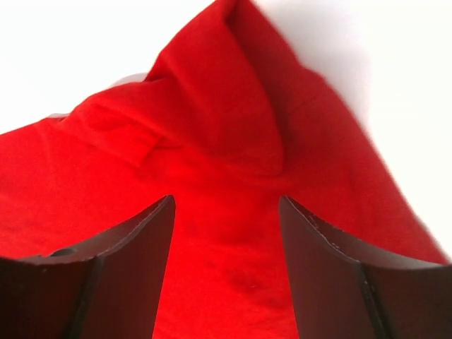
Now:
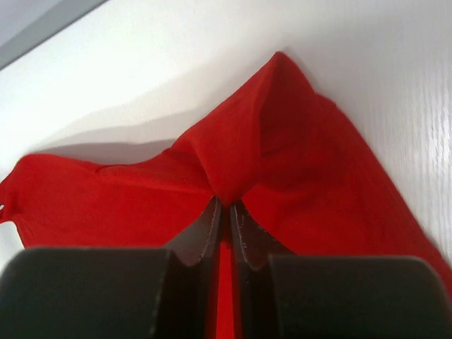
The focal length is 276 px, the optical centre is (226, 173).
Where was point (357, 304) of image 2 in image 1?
on the gripper
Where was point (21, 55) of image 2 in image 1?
out of view
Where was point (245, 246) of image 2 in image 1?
on the gripper
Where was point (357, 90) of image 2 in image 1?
[348, 62]
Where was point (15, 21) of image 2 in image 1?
out of view
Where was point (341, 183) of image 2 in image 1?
[329, 168]
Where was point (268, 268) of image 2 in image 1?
on the gripper
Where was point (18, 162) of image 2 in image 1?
out of view
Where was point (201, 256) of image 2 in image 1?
on the gripper
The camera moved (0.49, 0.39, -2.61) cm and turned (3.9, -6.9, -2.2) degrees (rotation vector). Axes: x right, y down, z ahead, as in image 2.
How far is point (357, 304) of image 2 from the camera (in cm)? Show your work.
Match in image 1: it moves with the camera, so can't triangulate
Depth by eye ≈ 2.9 cm
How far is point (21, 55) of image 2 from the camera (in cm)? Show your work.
Match in image 1: out of view, so can't triangulate
Depth by eye ≈ 33.5 cm
